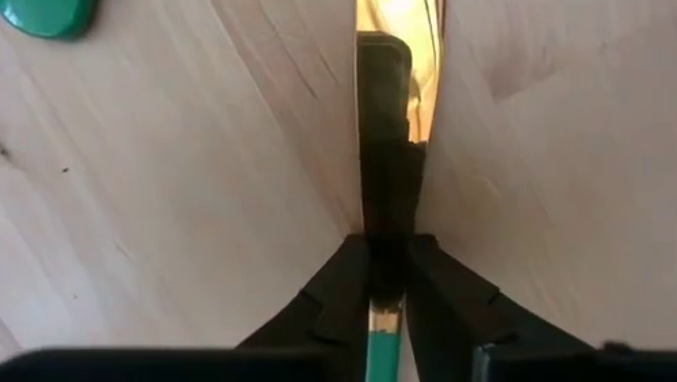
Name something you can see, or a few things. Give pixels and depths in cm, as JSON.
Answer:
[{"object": "slim knife", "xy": [401, 19], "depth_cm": 8.9}]

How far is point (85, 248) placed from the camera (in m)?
0.113

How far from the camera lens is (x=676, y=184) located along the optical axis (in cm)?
10.1

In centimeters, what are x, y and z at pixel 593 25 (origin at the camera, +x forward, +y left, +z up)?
(9.3, -5.5, 3.6)

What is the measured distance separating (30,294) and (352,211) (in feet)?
0.290

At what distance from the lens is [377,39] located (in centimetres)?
9.1

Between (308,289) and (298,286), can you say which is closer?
(308,289)

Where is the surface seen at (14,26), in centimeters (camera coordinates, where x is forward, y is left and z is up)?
(9.8, 7.2, 3.7)

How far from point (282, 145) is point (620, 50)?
0.078 m

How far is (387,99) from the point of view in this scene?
94mm

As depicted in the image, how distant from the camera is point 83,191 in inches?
4.30

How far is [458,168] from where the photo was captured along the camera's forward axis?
0.101 meters

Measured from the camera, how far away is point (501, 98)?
9.6cm

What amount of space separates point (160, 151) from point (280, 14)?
0.043m

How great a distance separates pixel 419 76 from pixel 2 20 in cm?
9.4

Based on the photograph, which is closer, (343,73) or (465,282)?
(465,282)

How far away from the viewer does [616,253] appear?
0.350ft
